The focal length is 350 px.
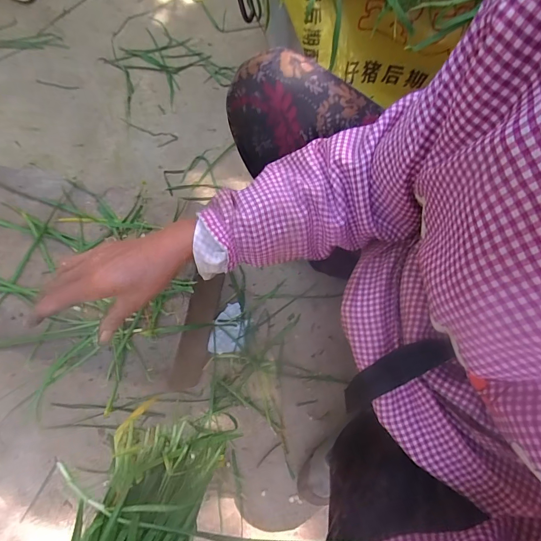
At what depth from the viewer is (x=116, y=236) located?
1.811ft

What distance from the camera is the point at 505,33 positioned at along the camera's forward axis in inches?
7.16

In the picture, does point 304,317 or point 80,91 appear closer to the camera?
point 304,317

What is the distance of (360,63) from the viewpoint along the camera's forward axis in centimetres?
62.1

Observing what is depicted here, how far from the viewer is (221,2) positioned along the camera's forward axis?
1002 mm

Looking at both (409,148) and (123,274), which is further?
(123,274)

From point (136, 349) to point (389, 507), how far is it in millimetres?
375

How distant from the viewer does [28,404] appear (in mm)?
707

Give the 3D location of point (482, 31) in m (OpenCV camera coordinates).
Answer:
(0.118, -0.132, 0.196)

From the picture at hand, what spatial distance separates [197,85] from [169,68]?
0.313 feet

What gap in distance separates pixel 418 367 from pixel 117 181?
0.767 meters

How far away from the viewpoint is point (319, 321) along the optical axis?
721 millimetres

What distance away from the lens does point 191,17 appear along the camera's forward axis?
0.959m

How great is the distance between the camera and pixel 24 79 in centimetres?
90.9

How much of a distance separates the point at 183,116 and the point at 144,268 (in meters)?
0.668

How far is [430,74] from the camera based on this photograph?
619 mm

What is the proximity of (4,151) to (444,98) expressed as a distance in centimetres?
98.5

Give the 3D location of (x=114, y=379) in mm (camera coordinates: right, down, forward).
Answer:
(-224, 157, 503)

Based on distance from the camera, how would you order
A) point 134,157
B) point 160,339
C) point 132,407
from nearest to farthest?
point 160,339 → point 132,407 → point 134,157

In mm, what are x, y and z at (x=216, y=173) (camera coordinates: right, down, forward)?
(-126, -227, 832)

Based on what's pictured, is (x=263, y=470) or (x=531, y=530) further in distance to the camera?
(x=263, y=470)

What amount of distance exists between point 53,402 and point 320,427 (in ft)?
1.753

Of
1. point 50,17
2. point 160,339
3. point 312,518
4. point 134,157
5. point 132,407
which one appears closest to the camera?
point 160,339
